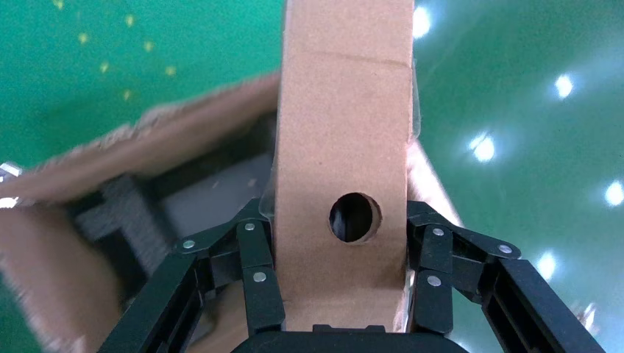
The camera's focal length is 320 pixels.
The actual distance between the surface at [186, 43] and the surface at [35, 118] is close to 0.259 metres.
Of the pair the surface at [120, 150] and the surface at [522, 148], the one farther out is the surface at [522, 148].
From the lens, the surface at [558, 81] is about 0.782 metres away.
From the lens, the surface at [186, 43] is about 0.553 metres away.
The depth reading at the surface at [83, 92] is 0.511 metres.
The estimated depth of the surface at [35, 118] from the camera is 0.491 metres.
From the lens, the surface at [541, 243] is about 0.765 metres away.
